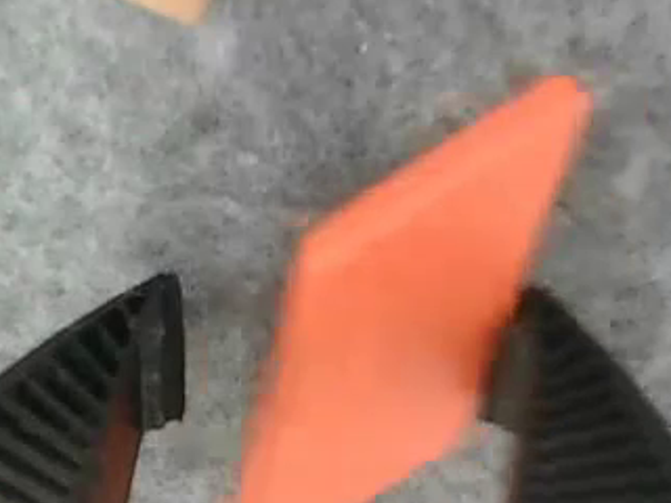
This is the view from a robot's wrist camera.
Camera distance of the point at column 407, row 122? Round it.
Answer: around 4 inches
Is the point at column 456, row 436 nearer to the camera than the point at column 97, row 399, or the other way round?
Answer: the point at column 97, row 399
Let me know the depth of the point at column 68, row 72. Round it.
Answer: around 4 inches
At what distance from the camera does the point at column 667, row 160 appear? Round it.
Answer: around 5 inches
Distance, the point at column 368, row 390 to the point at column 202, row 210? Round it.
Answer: around 1 inch
